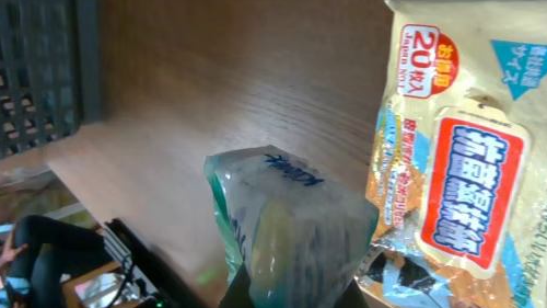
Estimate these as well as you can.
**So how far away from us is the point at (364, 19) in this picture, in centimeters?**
approx. 24.1 centimeters

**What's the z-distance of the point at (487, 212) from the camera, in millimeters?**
approx. 189 millimeters

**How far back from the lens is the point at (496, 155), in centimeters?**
approx. 17.7 centimeters

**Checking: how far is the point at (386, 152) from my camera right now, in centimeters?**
approx. 22.7 centimeters

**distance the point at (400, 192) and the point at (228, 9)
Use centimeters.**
approx. 22.5 centimeters

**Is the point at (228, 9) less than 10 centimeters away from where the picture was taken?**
no

